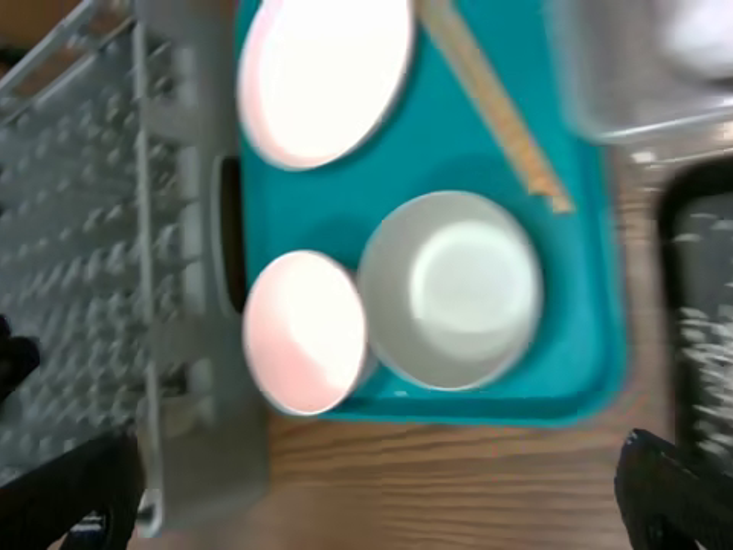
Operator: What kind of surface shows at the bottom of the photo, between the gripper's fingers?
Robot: It is a brown surface with a wood-grain pattern.
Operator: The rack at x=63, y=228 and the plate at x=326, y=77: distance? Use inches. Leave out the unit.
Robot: 17.5
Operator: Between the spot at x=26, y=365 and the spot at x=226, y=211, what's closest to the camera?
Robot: spot at x=26, y=365
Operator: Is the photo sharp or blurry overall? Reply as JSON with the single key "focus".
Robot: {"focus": "blurry"}
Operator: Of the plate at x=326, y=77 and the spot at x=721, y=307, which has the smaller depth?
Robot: spot at x=721, y=307
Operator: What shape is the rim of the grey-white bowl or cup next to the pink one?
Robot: Its rim is round, close to a circle.
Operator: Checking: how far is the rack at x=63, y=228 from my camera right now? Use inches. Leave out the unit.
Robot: 25.7
